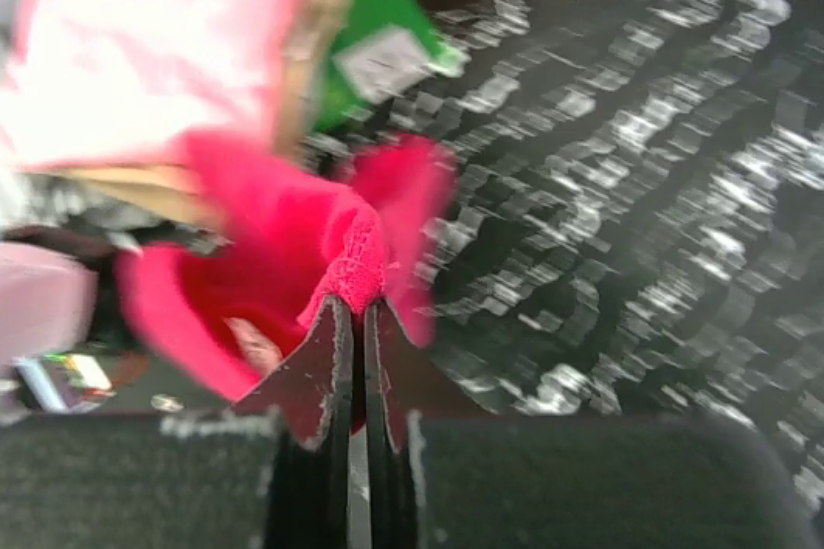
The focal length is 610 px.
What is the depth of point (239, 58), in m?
0.492
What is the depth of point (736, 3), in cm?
59.7
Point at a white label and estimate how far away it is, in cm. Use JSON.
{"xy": [385, 64], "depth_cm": 56.0}
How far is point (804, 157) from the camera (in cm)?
56.3
